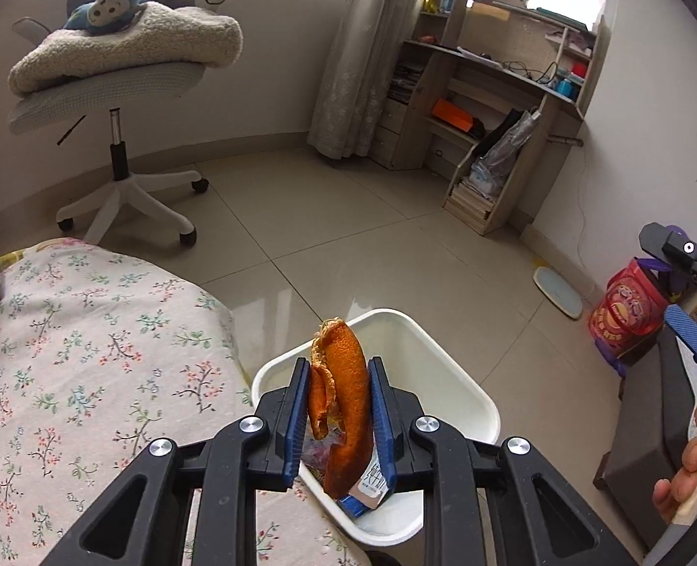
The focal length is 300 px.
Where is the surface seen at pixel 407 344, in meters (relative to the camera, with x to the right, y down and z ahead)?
(0.078, 0.080, 0.386)

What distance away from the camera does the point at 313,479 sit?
21.8cm

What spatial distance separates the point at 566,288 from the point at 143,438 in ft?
4.799

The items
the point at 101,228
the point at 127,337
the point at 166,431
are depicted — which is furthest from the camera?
the point at 101,228

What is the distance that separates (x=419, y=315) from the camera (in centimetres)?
77.8

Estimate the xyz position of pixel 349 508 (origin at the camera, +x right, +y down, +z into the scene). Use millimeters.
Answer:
(4, 331, 354)

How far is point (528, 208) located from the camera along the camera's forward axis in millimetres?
1279

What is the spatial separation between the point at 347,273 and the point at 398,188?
69.7 cm

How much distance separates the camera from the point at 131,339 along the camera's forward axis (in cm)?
26.4

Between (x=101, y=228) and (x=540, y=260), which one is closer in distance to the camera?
(x=101, y=228)

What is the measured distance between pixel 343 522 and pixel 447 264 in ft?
2.953

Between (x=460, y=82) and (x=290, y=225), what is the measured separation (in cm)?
120.5

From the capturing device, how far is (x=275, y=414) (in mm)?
84

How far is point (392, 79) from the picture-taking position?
1.230m

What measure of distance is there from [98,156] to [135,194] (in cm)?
48.6

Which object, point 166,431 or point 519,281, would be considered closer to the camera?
point 166,431

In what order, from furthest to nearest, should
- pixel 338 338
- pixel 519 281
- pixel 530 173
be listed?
pixel 530 173 → pixel 519 281 → pixel 338 338

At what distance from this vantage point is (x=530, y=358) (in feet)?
2.466

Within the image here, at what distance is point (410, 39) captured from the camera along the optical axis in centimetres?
107.1

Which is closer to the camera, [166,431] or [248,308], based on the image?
[166,431]

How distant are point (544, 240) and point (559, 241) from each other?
3.25 inches

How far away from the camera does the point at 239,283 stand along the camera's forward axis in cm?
71.3

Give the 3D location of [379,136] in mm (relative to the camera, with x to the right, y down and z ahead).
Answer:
(163, -756, 1426)
